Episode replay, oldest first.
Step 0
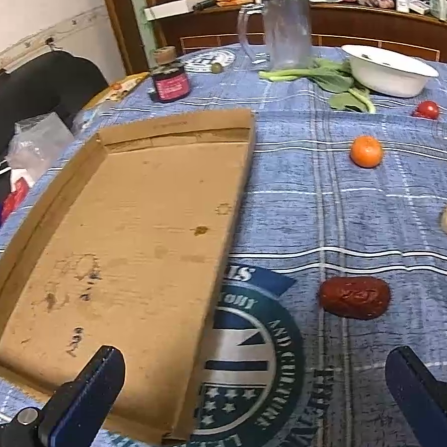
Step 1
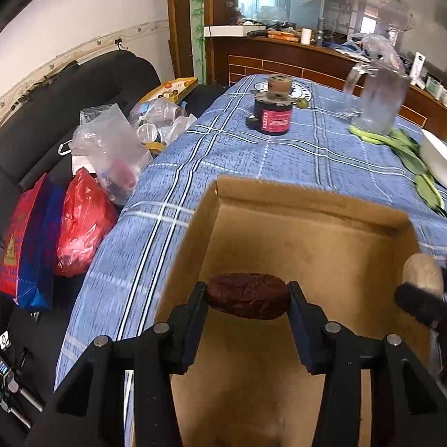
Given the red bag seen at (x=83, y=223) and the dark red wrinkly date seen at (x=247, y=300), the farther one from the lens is the red bag.
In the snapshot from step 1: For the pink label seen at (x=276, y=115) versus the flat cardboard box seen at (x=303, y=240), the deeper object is the pink label.
